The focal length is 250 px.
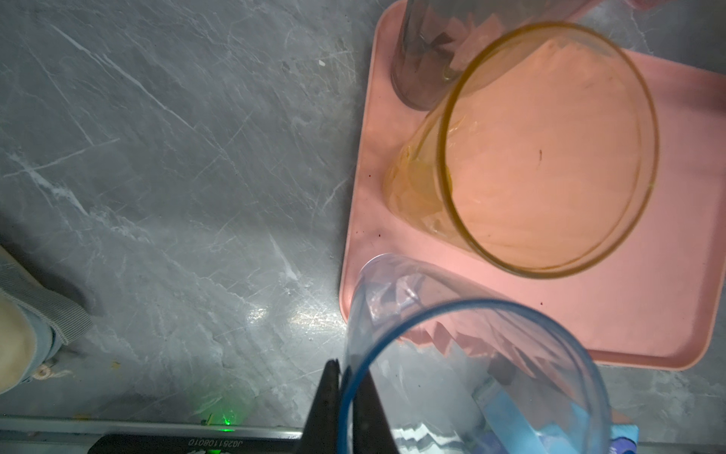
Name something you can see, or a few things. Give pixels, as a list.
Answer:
- blue-grey tumbler [451,353]

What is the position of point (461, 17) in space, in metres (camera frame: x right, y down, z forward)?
(0.051, -0.090, 0.115)

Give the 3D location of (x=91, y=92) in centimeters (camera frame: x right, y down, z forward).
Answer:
(-20.5, -10.3, 20.2)

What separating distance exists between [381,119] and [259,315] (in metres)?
0.194

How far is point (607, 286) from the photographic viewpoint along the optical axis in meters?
0.254

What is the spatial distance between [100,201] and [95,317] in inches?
3.62

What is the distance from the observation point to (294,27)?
213 mm

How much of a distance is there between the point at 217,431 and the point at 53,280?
0.599ft

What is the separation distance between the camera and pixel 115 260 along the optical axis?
8.35 inches

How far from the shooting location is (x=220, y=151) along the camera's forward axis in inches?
8.44

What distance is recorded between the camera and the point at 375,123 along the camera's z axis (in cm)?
22.2

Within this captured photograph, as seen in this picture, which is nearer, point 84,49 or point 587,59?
point 587,59

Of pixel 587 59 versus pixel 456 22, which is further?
pixel 456 22

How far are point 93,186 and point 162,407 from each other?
0.185 m

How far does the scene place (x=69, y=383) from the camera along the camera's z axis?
0.704 ft

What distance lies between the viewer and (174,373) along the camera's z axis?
0.223 metres

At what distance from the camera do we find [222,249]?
0.220 m

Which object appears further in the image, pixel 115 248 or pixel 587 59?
pixel 115 248
